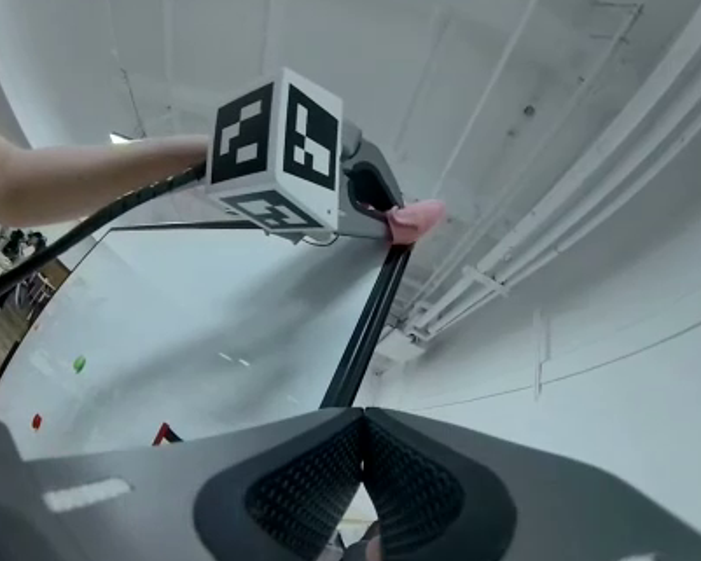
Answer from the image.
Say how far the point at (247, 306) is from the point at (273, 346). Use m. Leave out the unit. 0.08
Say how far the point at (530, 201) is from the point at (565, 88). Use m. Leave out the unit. 0.94
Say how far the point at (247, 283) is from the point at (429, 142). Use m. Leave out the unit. 2.32
